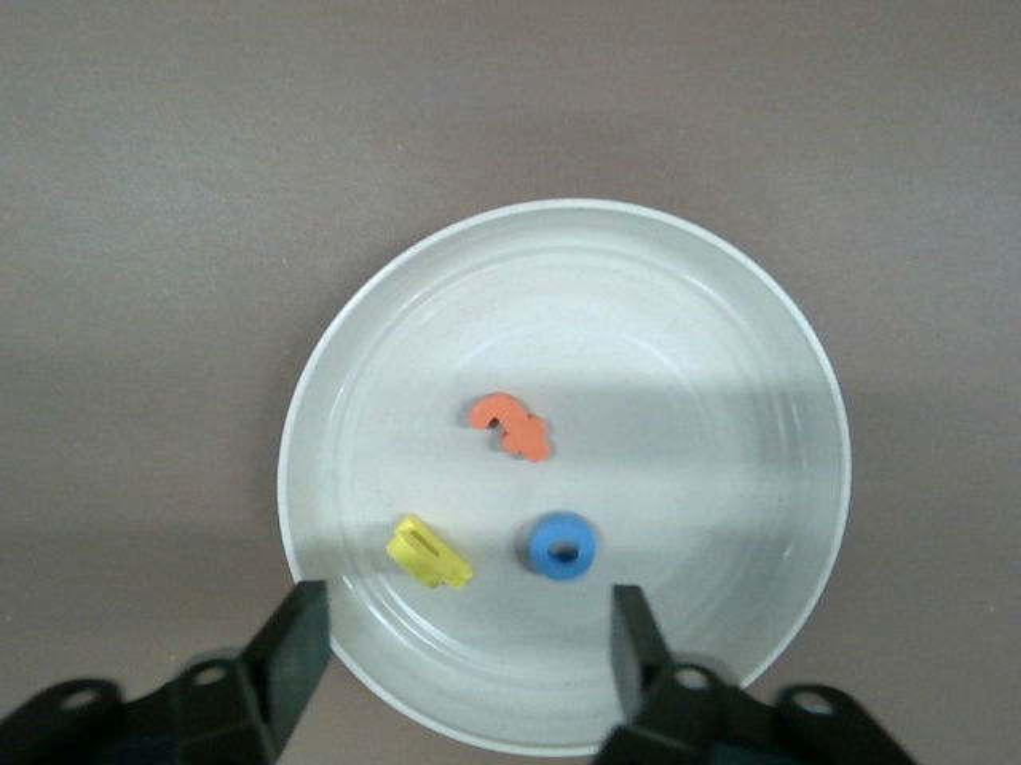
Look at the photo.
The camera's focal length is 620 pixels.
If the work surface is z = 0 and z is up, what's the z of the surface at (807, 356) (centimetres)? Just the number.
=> 2.1
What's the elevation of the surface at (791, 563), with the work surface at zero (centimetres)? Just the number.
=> 2.1
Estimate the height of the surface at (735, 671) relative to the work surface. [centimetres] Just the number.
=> 2.4
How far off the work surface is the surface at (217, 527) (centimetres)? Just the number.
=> 0.0
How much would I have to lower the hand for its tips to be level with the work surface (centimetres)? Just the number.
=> 7.4
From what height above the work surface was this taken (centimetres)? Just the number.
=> 22.9
